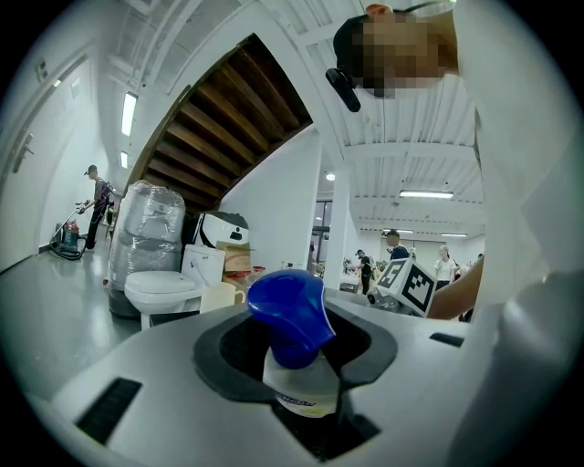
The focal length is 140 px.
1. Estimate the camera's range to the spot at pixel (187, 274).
~0.90 m
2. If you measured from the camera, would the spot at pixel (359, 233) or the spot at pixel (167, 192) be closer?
the spot at pixel (167, 192)
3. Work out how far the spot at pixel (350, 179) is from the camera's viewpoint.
~2.84 m
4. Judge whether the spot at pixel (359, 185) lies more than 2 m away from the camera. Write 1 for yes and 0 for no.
1
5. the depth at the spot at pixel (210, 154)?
~1.47 m
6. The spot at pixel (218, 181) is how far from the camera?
~1.85 m
